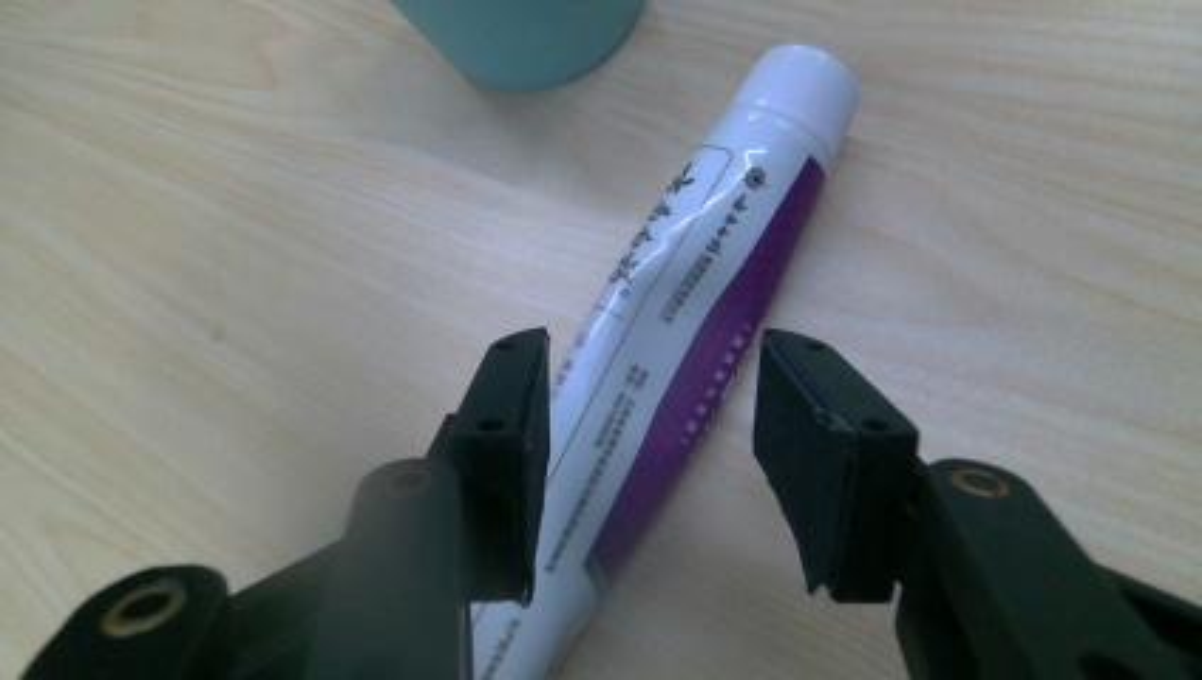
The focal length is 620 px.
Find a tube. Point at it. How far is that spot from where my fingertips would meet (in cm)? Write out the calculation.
Where the fingertips would meet: at (648, 375), depth: about 11.2 cm
Tube: at (678, 313), depth: about 13.6 cm
Ahead = object depth - fingertip depth = 13.6 - 11.2 = 2.4 cm
Right of the fingertips: about 0.9 cm
Down from the fingertips: about -1.2 cm
Straight-line distance = sqrt(ahead^2 + right^2 + down^2) = sqrt(2.4^2 + 0.9^2 + (-1.2)^2) = 2.8 cm
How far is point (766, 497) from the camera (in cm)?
14.0
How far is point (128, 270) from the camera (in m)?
0.217
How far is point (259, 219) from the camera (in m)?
0.205
